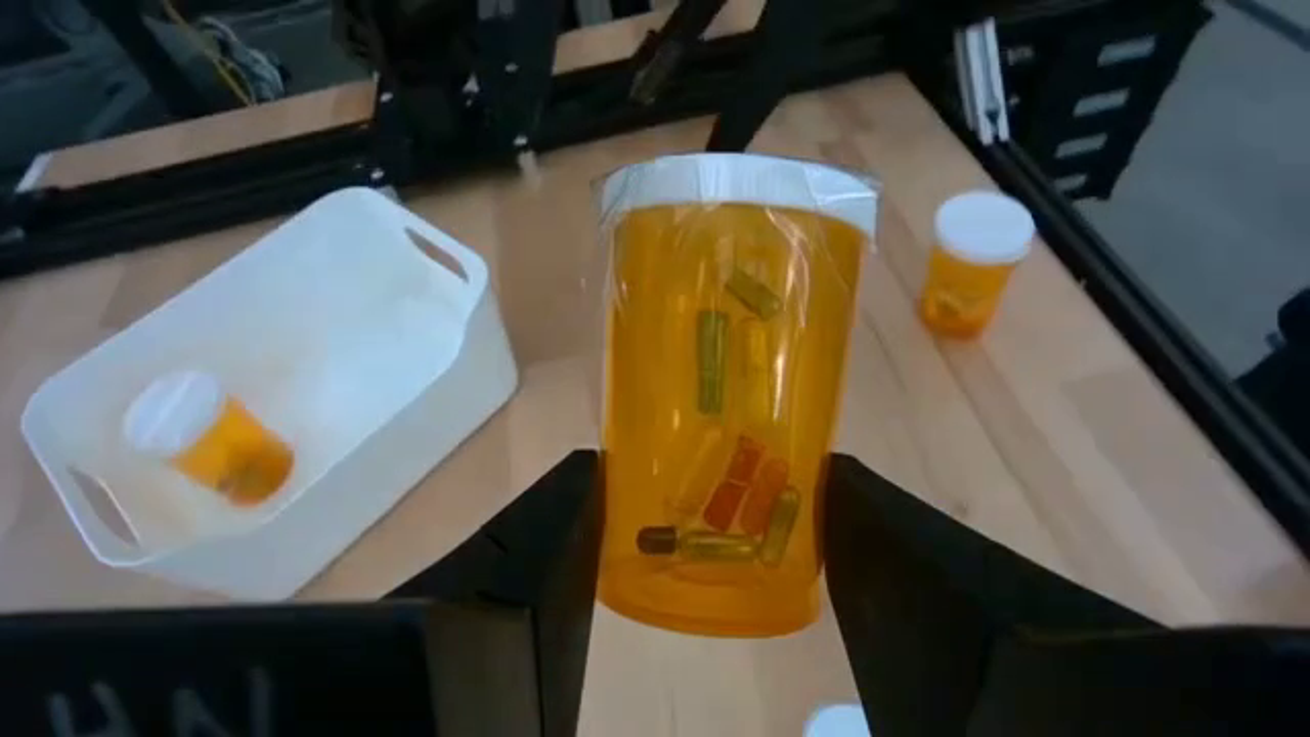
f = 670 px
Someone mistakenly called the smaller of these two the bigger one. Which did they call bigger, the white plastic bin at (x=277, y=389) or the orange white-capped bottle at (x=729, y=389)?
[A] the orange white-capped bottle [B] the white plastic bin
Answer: A
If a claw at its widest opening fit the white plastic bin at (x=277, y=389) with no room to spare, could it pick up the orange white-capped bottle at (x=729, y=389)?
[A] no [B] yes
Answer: B
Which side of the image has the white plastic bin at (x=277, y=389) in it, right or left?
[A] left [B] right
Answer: A
